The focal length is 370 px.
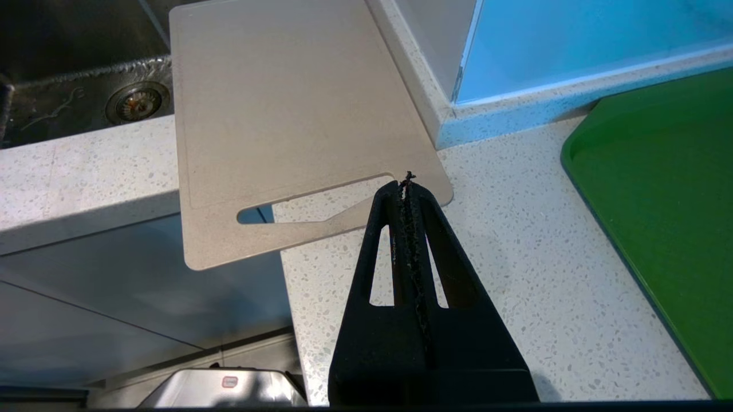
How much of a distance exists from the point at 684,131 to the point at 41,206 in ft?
2.080

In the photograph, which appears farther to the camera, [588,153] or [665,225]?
[588,153]

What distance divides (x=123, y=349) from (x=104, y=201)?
2.015 feet

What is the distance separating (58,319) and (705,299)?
797 millimetres

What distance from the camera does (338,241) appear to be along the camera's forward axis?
324 mm

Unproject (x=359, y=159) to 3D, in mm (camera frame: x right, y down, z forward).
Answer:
(-6, -46, 359)

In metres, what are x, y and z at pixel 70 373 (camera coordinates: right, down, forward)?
(-0.681, 0.382, 0.850)

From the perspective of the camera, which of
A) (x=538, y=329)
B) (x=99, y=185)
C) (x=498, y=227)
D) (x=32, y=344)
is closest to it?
(x=538, y=329)

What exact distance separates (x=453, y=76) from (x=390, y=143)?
87 millimetres

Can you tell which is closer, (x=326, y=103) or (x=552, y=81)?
(x=552, y=81)

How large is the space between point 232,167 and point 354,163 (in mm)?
120

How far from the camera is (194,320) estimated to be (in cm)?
75.1

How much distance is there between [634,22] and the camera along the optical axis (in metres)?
0.300

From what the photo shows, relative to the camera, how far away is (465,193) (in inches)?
13.39

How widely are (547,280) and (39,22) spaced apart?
0.932 m

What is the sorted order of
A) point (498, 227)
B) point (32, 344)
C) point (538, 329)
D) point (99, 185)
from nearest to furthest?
1. point (538, 329)
2. point (498, 227)
3. point (99, 185)
4. point (32, 344)

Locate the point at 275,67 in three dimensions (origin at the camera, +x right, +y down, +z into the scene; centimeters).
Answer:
(-10.4, -16.1, 42.5)

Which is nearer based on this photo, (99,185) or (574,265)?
(574,265)

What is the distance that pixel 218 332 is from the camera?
872 mm

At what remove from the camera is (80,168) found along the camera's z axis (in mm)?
378

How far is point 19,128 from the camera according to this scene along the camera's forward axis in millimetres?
698

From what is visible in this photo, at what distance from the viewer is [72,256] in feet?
1.385

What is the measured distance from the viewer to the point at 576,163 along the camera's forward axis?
0.349 m
